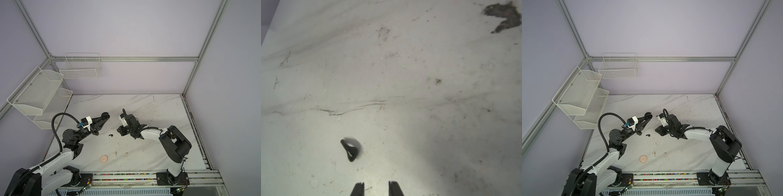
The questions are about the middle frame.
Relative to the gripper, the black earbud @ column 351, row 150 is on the left.
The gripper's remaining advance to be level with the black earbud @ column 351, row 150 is 7.2 centimeters.
